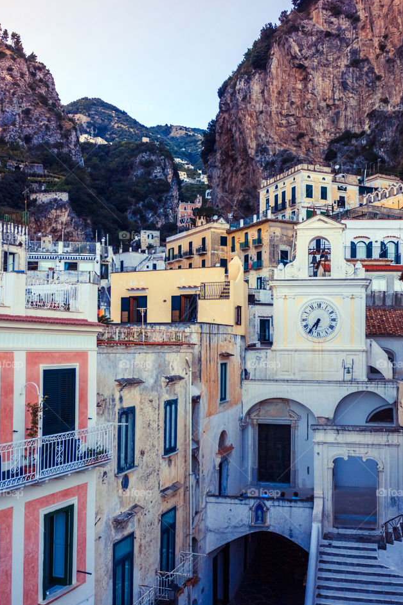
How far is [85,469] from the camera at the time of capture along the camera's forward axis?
44.2 feet

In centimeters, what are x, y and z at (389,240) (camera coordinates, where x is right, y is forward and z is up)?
(1469, 4524, 486)

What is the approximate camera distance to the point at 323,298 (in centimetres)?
3003

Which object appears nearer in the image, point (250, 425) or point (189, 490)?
point (189, 490)

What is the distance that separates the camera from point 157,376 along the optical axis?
1852cm

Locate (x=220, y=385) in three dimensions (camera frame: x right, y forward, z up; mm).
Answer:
(835, 25760, -3711)

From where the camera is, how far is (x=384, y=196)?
59838mm

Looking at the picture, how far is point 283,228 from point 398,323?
2110 centimetres

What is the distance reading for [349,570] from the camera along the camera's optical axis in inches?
762

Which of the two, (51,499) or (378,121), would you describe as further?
(378,121)

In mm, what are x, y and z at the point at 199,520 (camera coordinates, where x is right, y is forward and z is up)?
(-76, 22375, -8530)

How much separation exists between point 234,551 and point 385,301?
18546mm

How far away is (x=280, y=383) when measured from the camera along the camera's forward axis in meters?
29.2

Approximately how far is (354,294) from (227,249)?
87.4 ft

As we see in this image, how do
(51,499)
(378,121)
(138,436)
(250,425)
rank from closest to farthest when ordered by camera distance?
(51,499) → (138,436) → (250,425) → (378,121)

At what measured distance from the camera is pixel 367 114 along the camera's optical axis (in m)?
79.2

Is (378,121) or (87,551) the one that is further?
(378,121)

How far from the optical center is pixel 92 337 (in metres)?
14.6

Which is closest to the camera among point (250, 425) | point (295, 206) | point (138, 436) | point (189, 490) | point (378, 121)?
point (138, 436)

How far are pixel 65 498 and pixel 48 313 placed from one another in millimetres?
4239

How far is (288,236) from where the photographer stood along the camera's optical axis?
51726 mm

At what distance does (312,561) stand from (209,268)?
17610 millimetres

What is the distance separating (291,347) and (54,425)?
18757mm
